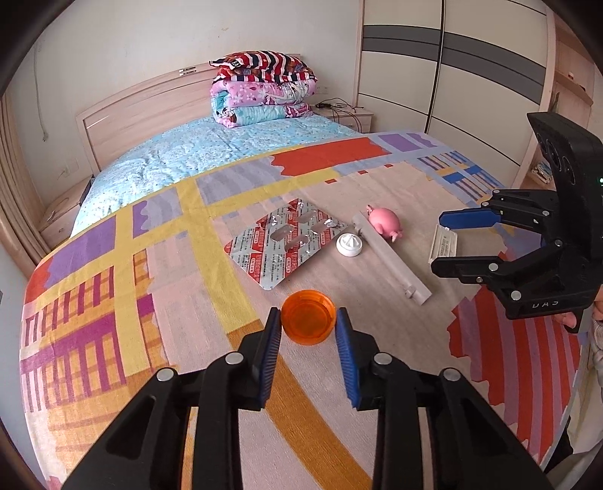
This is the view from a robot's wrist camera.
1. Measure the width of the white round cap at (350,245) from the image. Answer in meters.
About 0.022 m.
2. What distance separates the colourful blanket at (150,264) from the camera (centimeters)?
About 17.2 cm.
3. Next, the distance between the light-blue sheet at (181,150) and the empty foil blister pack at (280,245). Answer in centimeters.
About 118.4 cm.
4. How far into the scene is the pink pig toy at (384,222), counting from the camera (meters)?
About 0.184 m.
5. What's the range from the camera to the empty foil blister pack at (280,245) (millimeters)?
About 180 mm.
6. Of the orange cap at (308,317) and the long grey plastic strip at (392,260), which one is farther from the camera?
The long grey plastic strip.
